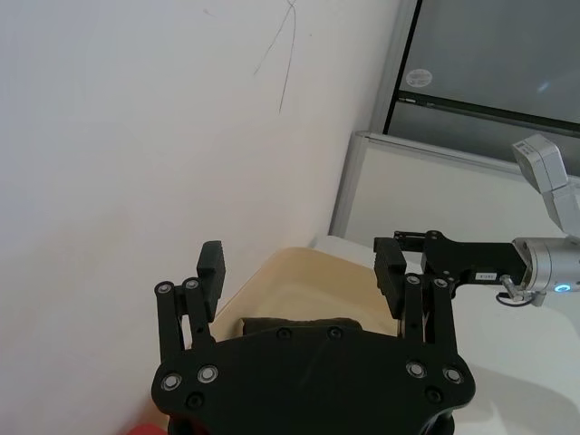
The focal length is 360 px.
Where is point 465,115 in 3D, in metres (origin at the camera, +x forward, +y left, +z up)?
(1.204, -0.599, 0.351)

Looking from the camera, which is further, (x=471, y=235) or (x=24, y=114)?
(x=471, y=235)

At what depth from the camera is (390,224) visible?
1093mm

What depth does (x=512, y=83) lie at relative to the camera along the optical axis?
113.7 cm

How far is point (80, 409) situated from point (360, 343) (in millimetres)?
222

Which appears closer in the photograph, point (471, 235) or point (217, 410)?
point (217, 410)

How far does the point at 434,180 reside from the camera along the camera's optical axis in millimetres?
1030

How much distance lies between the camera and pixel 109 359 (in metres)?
0.251

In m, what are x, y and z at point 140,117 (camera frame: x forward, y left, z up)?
(0.212, 0.089, 0.061)

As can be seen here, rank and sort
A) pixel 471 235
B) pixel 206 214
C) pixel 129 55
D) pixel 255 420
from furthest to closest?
pixel 471 235
pixel 206 214
pixel 129 55
pixel 255 420

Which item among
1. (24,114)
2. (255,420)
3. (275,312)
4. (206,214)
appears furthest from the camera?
(275,312)

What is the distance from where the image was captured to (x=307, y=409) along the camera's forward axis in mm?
93

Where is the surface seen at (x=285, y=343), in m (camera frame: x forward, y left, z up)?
(0.112, 0.001, -0.039)

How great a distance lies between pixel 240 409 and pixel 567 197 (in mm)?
381

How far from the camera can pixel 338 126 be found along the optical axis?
2.506 ft

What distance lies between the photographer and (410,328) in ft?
0.420

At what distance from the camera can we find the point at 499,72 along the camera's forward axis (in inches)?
44.79

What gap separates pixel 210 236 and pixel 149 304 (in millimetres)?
97

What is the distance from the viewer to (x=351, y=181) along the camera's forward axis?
3.451ft

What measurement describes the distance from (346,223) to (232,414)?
3.385 feet

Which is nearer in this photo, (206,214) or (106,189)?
(106,189)

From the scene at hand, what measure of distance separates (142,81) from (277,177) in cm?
30.3

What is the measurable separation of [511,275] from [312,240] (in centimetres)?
56.3
